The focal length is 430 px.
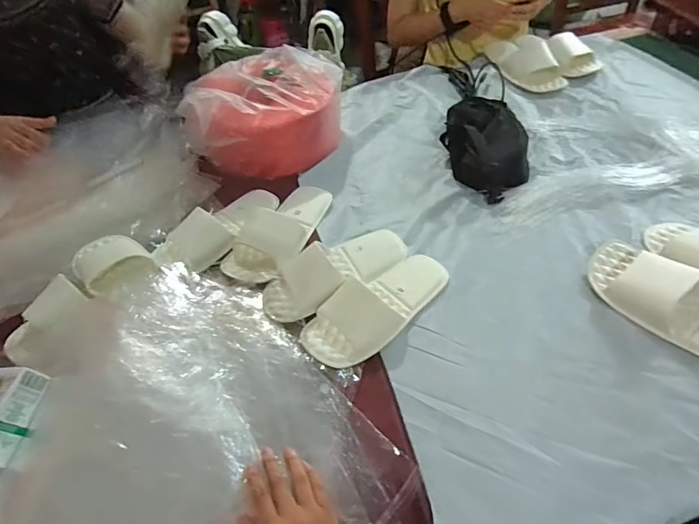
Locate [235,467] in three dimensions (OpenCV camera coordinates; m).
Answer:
(-0.125, 0.225, 0.470)

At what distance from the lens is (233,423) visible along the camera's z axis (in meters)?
0.500

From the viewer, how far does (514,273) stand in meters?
0.628

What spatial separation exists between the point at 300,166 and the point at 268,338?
1.316 feet

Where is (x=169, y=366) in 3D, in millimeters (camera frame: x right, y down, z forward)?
(-220, 128, 526)

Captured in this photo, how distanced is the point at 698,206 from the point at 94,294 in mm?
903

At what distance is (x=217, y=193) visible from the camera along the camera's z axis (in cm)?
80.8

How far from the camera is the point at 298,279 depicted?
2.072 ft

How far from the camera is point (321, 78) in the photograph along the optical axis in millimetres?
807

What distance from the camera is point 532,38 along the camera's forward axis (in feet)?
3.249

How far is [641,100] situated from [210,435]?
98.6cm

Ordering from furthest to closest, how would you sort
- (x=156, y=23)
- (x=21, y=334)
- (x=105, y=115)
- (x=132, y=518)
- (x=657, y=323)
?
(x=105, y=115)
(x=156, y=23)
(x=21, y=334)
(x=657, y=323)
(x=132, y=518)

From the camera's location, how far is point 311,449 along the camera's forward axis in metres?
0.487

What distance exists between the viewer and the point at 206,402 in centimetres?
50.8

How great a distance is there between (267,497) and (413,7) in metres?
1.121

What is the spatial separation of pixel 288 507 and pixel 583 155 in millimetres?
732

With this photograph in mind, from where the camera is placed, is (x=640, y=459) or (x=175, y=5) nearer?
(x=640, y=459)

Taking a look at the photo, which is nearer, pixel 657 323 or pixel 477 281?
pixel 657 323

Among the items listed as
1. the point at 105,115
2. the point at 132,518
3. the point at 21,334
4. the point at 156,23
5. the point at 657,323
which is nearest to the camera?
the point at 132,518

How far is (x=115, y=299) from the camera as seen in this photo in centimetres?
60.2

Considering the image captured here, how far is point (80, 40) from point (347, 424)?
1111 mm

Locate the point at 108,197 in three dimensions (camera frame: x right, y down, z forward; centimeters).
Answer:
(-40.8, -11.0, 72.8)
